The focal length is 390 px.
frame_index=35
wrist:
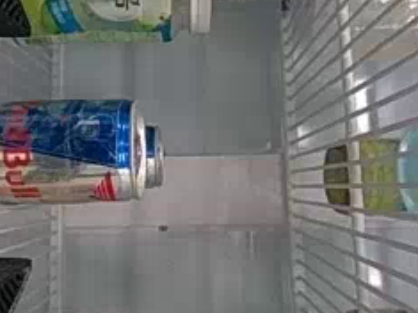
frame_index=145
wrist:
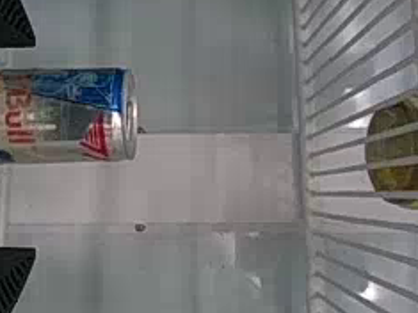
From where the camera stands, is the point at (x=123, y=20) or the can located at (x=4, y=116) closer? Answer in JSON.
{"value": "can located at (x=4, y=116)"}
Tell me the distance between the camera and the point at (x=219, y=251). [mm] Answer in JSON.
{"value_mm": 353}
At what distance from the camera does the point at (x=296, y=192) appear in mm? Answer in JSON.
{"value_mm": 358}
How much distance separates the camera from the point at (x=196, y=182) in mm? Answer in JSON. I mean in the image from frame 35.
{"value_mm": 461}
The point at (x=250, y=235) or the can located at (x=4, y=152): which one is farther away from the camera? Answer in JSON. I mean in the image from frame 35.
{"value": "point at (x=250, y=235)"}
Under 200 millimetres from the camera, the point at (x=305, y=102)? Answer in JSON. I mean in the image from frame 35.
{"value": false}
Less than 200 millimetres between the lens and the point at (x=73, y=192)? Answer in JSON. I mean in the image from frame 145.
{"value": false}
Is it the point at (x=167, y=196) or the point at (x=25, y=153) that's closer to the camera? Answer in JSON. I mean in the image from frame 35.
{"value": "point at (x=25, y=153)"}
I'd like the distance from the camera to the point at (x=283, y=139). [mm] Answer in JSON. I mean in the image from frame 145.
{"value_mm": 362}
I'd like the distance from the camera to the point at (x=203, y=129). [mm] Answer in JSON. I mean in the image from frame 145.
{"value_mm": 361}
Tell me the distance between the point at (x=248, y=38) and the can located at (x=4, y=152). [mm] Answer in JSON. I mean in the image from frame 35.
{"value_mm": 374}
